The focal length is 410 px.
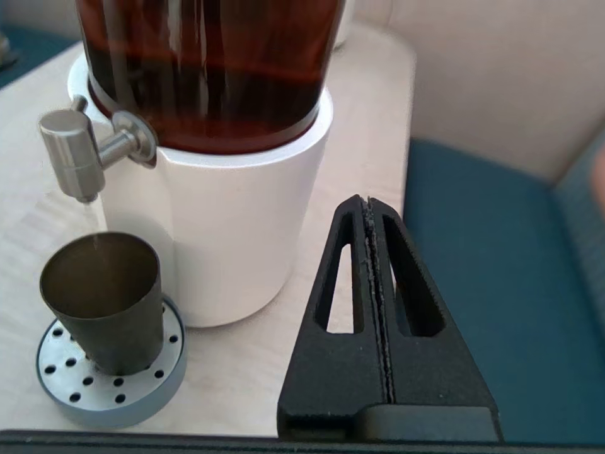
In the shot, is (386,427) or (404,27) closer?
(386,427)

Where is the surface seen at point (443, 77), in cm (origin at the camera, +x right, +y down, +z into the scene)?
(43.4, -45.9, 122.0)

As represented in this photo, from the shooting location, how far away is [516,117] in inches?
49.36

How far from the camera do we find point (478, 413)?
0.062m

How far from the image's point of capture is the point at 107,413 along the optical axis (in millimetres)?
344

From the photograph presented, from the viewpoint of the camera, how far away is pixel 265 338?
1.513ft

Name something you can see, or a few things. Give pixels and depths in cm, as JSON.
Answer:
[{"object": "brushed-steel dispenser tap", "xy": [74, 158], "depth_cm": 24.3}, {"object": "round perforated steel drip tray", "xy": [103, 393], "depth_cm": 35.0}, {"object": "small black matte plastic cup", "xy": [101, 303], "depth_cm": 34.5}]

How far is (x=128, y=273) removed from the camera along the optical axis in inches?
13.56

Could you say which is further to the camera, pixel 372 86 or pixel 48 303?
pixel 372 86

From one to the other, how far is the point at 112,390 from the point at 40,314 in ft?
0.476

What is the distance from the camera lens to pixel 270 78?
0.268 metres

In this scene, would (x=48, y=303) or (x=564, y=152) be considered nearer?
(x=48, y=303)

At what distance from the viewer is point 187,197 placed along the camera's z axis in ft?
1.008

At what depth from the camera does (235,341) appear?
45.3cm

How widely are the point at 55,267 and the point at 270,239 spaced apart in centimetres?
16.5

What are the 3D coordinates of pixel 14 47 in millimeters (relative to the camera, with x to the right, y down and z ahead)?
(-907, -566, 1332)

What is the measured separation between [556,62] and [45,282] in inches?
52.03

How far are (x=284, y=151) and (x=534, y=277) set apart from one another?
949mm
